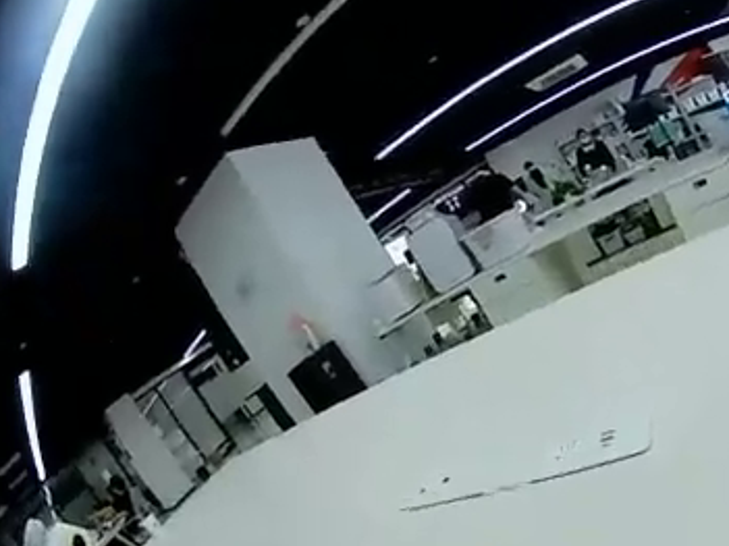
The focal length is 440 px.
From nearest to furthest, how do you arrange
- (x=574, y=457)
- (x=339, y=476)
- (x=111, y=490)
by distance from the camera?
(x=574, y=457)
(x=339, y=476)
(x=111, y=490)

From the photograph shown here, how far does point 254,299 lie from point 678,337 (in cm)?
301.5

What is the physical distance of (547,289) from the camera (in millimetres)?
2068

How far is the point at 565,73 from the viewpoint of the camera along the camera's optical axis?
14.750ft

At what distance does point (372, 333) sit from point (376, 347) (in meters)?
0.104

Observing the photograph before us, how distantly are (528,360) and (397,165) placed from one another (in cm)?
500.6

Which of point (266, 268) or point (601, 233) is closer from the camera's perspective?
point (266, 268)

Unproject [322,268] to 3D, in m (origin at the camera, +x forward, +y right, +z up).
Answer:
(2.900, -0.275, 0.033)

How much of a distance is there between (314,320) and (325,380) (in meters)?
0.395

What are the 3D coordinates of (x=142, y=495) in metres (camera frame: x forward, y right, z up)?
(4.985, -3.285, -2.768)

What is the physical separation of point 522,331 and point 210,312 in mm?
3374

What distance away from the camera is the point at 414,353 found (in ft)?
9.630

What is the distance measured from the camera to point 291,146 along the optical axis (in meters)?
3.247

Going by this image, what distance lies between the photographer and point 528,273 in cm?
209.4

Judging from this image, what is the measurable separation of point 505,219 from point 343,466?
1.752 metres

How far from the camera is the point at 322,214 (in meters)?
3.109

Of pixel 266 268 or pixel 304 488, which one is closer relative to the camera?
pixel 304 488

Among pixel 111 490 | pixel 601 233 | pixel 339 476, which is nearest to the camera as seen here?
pixel 339 476

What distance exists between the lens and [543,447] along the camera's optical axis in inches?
15.35

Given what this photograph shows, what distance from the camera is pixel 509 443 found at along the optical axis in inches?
17.59

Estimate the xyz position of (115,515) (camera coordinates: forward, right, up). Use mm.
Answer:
(4190, -3296, -2647)

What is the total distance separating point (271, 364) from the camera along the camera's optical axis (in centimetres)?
327.4
